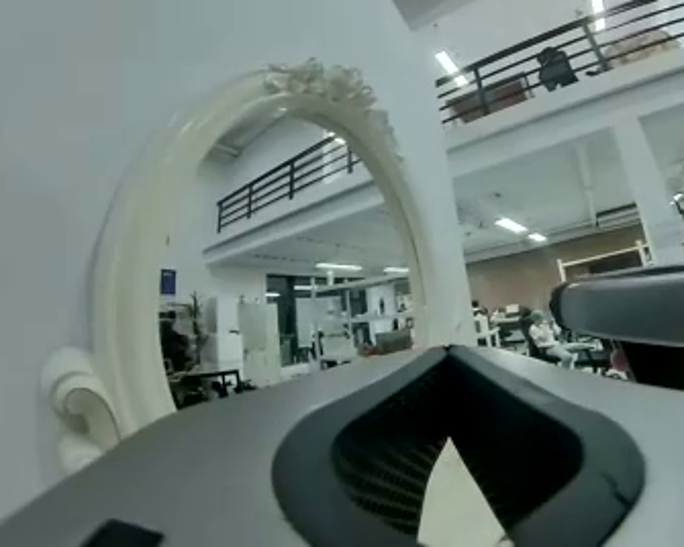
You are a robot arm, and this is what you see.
Operator: what depth is the point at <527, 384> at
I need it in inches.
Robot: 3
Operator: How far from the camera would you say the point at <213, 98> is in inches?
Robot: 12
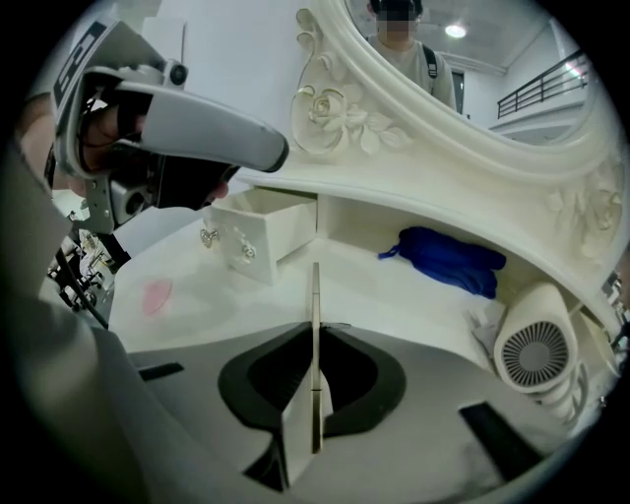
Operator: what depth is the blue pouch @ <448, 261> at
I need it in inches.
Robot: 6
Operator: How far from the camera would you say the small open drawer @ <261, 231> is in inches?
Robot: 5
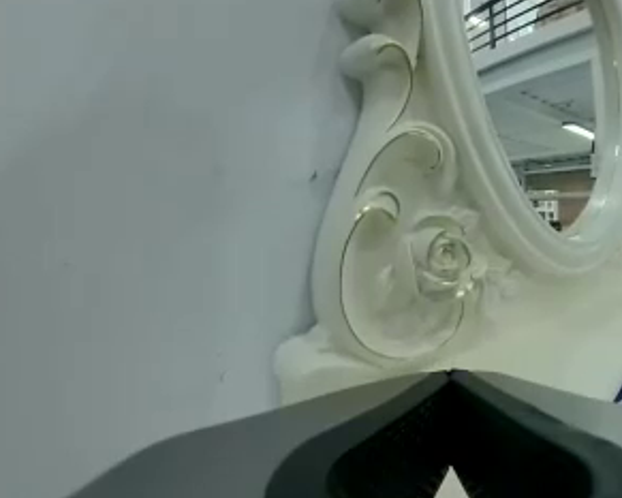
Operator: what depth is the point at <182, 148> at
I need it in inches.
Robot: 9
Operator: How far from the camera would you say the point at <576, 52> is in inches?
Robot: 74
